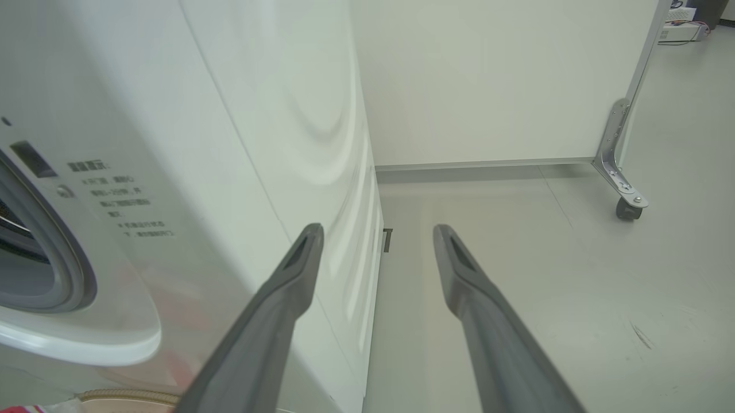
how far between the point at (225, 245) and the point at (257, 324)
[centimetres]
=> roughly 10.1 cm
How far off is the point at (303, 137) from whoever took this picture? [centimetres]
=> roughly 25.9 cm
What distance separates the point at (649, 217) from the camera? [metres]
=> roughly 0.643 m
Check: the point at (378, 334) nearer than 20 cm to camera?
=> nope
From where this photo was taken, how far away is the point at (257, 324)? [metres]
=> roughly 0.067 m
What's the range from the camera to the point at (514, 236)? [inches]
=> roughly 26.4 in
